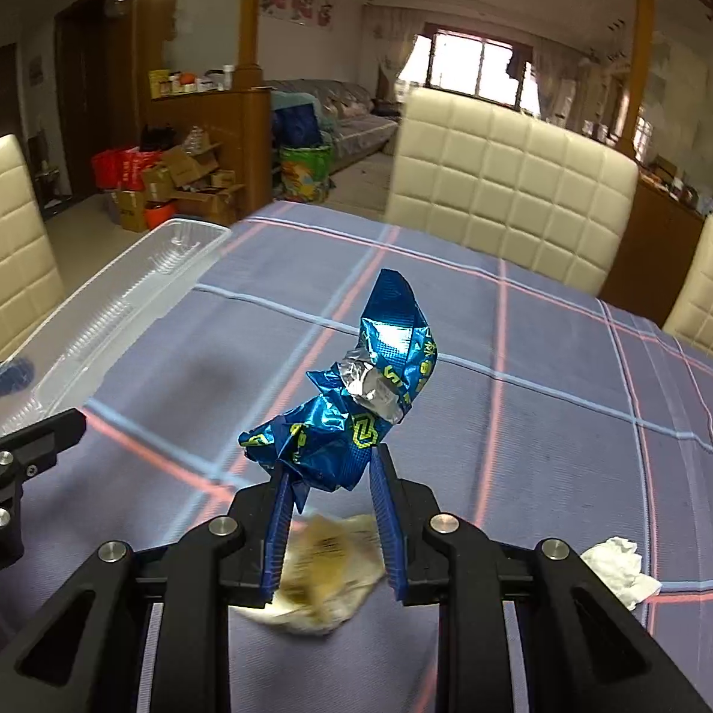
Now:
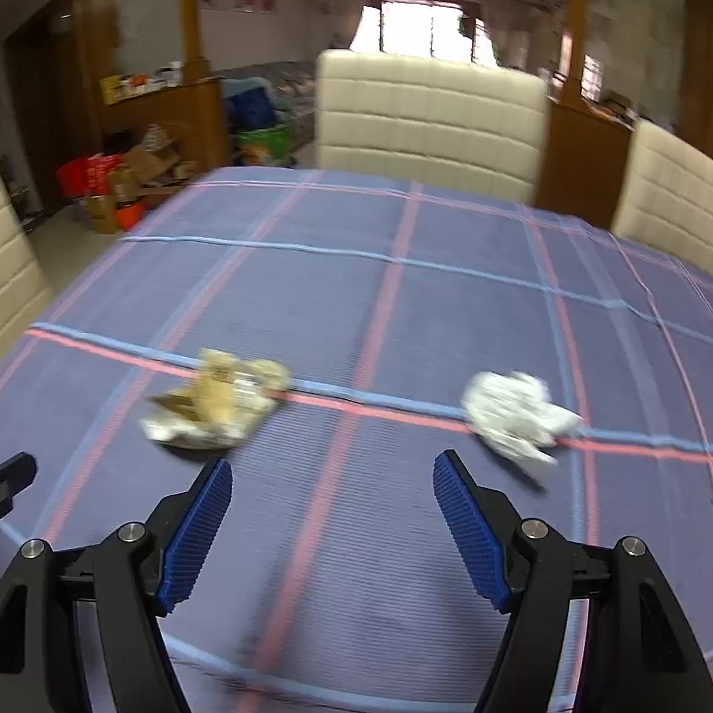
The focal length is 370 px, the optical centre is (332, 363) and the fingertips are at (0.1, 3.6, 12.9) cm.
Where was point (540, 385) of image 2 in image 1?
[633, 553]
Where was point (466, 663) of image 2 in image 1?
out of view
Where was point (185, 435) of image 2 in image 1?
[291, 622]
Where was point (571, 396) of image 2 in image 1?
[648, 551]
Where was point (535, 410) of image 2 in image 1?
[632, 587]
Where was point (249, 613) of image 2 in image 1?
out of view
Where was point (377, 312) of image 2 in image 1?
[487, 452]
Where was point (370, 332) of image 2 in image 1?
[482, 480]
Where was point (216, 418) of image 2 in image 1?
[323, 597]
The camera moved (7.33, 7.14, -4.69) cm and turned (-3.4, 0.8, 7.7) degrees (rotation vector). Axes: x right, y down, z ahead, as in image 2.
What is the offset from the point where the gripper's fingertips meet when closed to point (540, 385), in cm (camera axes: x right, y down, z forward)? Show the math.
Same point in image 1: (633, 553)
Lens distortion: too large to triangulate
Estimated depth ≈ 20.1 cm
Right of the camera ≈ 12.8 cm
Down from the camera ≈ 1.4 cm
Offset = (right, down, depth) − fingertips = (12.8, 1.4, 20.1) − (0.1, 3.6, 12.9) = (12.7, -2.2, 7.2) cm
Would the fingertips close on that exact spot? no
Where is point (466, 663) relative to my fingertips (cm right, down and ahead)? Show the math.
Same point in image 1: out of view, so can't triangulate
Estimated depth ≈ 12.3 cm
Right of the camera ≈ 6.4 cm
Down from the camera ≈ 14.3 cm
Offset = (right, down, depth) − fingertips = (6.4, 14.3, 12.3) − (0.1, 3.6, 12.9) = (6.3, 10.7, -0.6) cm
Would the fingertips close on that exact spot? no
